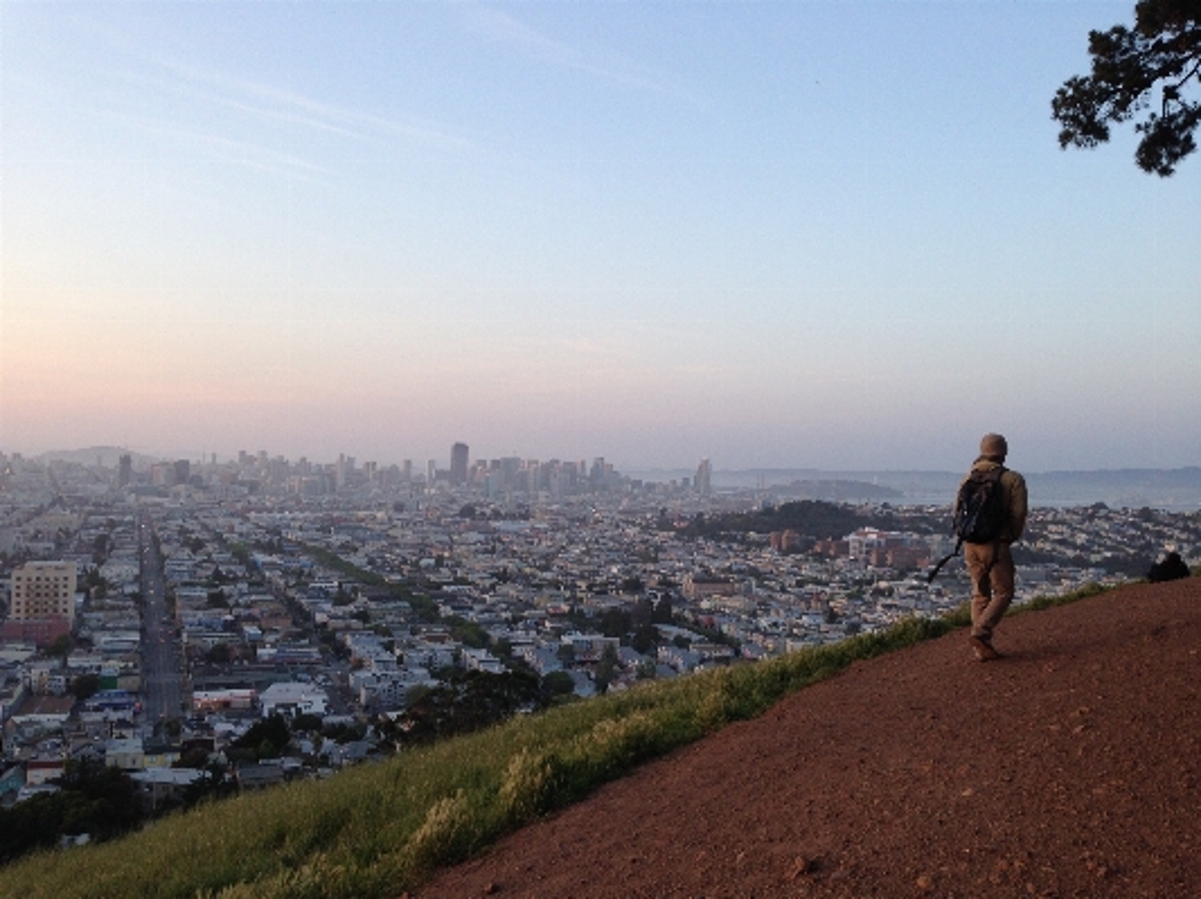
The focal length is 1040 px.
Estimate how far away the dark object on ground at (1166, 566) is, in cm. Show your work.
Edge pixels: (1146, 578), (1189, 569)
Actual size ≈ 35.5 cm
Apparent size = √((1189 - 1146)² + (578 - 569)²) = 44 px
Depth = focal length · actual size / apparent size = 1040 · 35.5 / 44 = 839.1 cm
